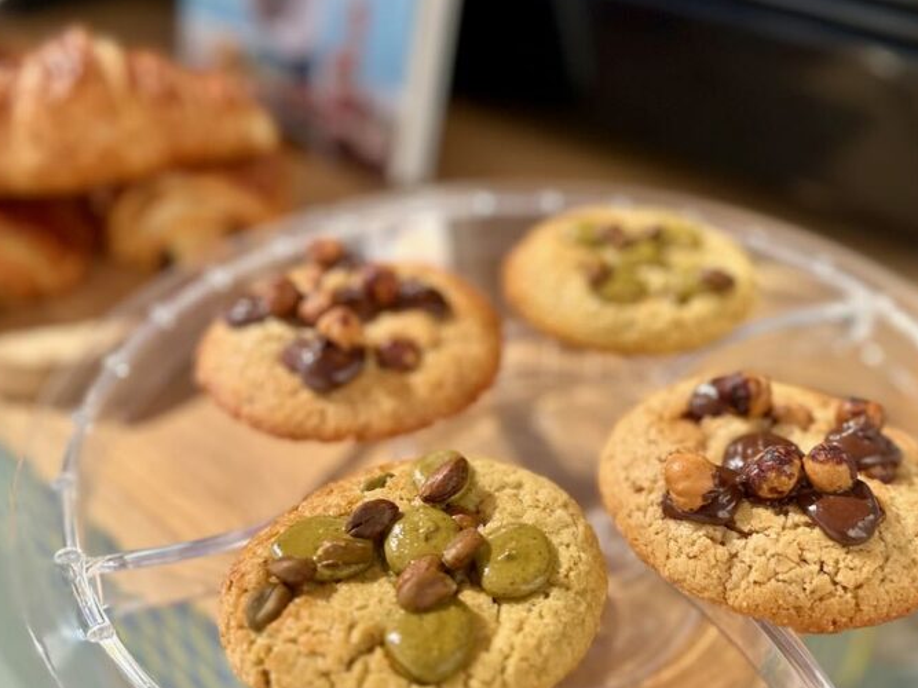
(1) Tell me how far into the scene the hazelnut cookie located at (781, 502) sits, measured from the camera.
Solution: around 371 mm
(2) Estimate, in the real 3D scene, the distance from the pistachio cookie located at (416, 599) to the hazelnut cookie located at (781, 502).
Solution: around 93 mm
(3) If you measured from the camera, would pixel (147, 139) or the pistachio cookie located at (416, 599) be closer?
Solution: the pistachio cookie located at (416, 599)
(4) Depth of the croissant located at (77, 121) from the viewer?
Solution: around 552 mm
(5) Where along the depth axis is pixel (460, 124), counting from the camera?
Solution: around 703 mm
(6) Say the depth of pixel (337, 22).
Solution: around 640 mm
